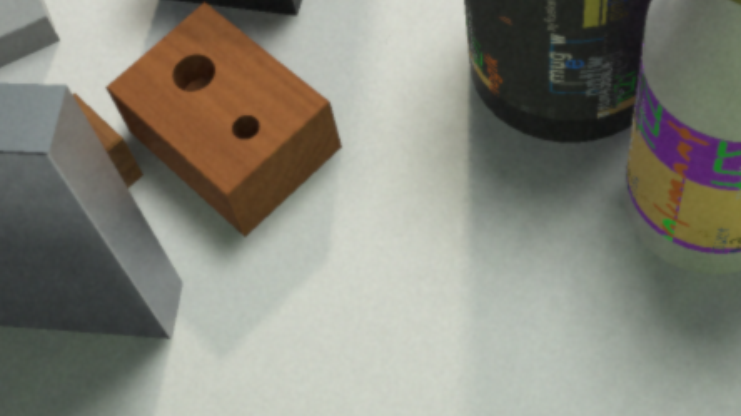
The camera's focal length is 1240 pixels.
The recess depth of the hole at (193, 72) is 15 millimetres.
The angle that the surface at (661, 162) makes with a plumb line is 0°.
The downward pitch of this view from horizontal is 62°.
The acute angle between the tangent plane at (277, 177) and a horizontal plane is 90°.
